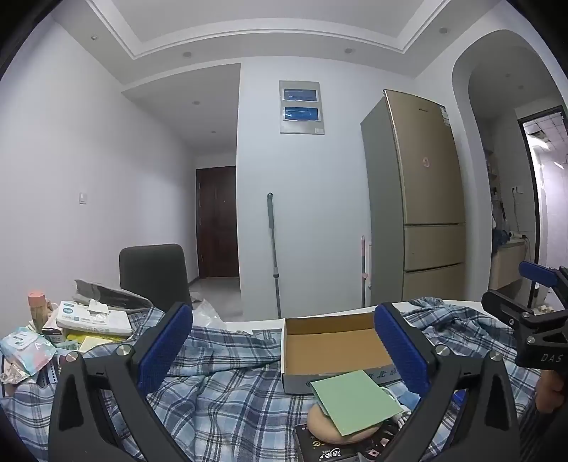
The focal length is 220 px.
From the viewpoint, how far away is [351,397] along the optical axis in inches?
7.15

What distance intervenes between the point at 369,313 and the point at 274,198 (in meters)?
1.163

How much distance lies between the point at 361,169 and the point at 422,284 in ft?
3.016

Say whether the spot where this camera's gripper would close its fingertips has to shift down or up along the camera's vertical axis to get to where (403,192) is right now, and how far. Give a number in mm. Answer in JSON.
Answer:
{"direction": "up", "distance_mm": 290}

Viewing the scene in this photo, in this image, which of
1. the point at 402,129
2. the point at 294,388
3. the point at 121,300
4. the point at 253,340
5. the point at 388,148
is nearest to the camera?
the point at 294,388

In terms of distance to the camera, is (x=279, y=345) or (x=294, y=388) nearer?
(x=294, y=388)

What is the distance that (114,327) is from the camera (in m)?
0.305

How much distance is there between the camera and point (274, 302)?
58.52 inches

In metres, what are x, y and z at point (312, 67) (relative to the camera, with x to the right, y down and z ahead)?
(0.251, -1.483, 1.432)

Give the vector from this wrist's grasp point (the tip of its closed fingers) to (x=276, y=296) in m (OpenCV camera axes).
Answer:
(-0.049, 0.359, 1.351)

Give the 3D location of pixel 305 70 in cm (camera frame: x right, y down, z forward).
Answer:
(18.6, -142.7, 143.1)

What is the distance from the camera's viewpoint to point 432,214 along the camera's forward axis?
3.337 ft

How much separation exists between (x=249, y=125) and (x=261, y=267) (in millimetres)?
1031

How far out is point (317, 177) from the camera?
1476 millimetres

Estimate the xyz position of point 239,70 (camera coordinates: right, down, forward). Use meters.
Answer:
(-0.405, -1.563, 1.533)

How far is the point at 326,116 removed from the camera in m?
1.457

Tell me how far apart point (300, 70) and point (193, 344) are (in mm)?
1973

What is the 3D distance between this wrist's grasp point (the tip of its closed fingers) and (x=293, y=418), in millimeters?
195

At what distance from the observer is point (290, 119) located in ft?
4.744

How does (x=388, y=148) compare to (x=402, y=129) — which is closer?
(x=402, y=129)

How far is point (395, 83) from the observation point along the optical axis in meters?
1.474

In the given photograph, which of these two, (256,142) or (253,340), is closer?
(253,340)

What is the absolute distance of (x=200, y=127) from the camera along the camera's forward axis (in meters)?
2.749

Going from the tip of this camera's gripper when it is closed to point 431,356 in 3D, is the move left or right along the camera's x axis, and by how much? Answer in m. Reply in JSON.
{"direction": "right", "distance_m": 0.055}

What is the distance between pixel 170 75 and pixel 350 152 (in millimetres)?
1787

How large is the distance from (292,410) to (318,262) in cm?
130.1

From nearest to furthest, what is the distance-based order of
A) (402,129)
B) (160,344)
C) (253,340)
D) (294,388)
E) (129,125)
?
(160,344)
(294,388)
(253,340)
(402,129)
(129,125)
